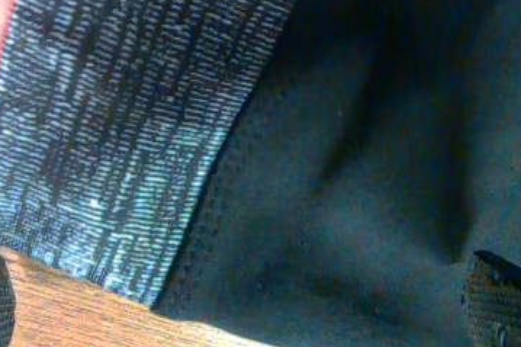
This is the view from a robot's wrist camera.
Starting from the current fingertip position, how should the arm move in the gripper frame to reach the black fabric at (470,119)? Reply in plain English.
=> 1.7 in to the right, 1.3 in up and 0.3 in forward.
